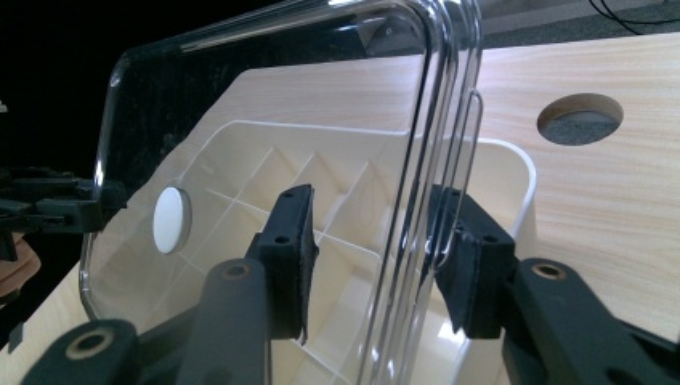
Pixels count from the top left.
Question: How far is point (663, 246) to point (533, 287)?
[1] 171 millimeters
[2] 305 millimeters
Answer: 1

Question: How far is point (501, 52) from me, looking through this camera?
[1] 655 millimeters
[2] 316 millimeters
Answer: 2

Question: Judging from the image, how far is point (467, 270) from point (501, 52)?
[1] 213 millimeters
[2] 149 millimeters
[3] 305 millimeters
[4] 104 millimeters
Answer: 3

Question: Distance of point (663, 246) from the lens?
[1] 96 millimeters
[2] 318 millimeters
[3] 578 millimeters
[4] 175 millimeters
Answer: 4

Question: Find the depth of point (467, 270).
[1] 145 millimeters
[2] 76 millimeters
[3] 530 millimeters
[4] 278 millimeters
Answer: 2

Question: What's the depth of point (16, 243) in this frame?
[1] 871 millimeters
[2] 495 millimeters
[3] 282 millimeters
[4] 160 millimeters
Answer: 3

